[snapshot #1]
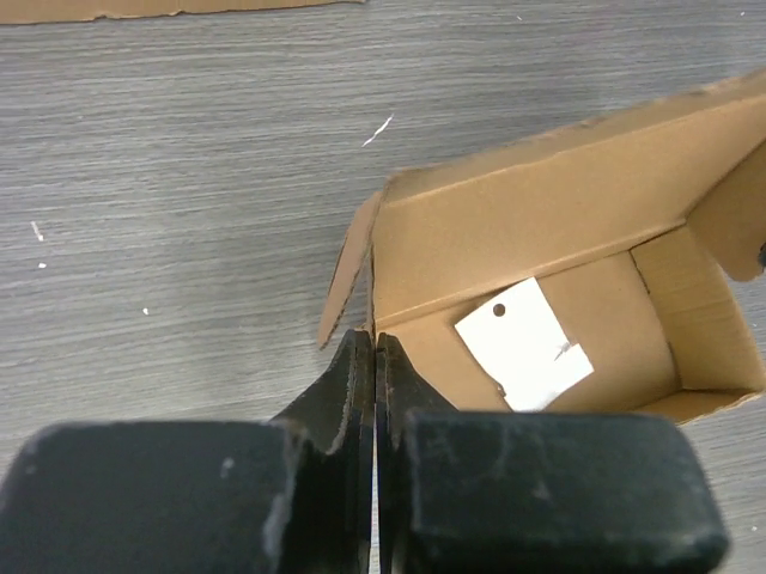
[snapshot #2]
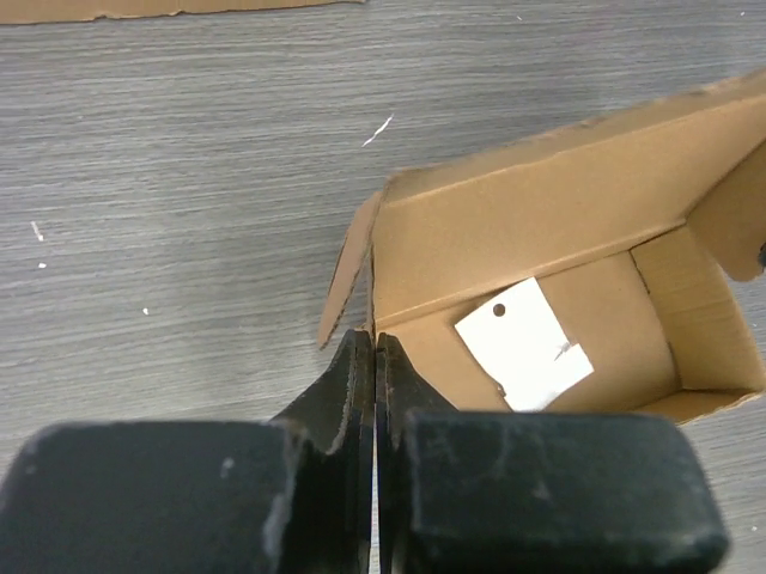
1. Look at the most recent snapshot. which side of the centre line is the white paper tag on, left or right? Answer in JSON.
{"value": "right"}
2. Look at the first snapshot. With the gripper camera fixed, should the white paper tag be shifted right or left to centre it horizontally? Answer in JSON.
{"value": "left"}
